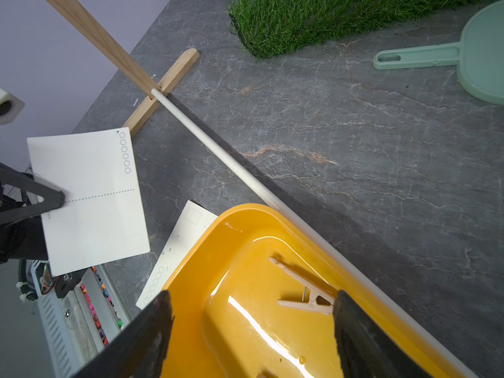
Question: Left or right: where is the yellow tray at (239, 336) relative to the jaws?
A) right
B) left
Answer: B

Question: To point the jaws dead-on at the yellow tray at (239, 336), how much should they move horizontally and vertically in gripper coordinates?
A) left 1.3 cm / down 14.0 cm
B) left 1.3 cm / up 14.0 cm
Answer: A

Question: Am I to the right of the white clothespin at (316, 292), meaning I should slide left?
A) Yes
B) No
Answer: B

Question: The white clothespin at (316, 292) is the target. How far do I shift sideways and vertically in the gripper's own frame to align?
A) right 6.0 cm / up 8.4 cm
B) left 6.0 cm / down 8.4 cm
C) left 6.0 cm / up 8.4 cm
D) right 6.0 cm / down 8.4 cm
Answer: D

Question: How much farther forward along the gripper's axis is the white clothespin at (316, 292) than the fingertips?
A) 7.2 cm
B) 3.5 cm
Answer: A

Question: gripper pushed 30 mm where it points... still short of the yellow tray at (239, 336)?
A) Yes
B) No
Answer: A

